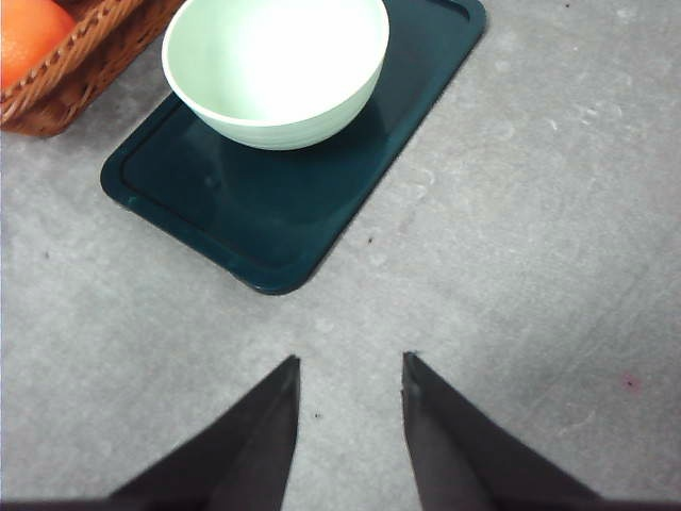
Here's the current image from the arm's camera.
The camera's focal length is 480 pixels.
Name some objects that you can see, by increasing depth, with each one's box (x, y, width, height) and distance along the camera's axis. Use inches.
- orange fruit: [0, 0, 76, 87], 11.9 in
- dark green tray: [101, 0, 384, 294], 11.9 in
- brown wicker basket: [0, 0, 183, 135], 12.2 in
- light green bowl: [162, 0, 227, 150], 13.2 in

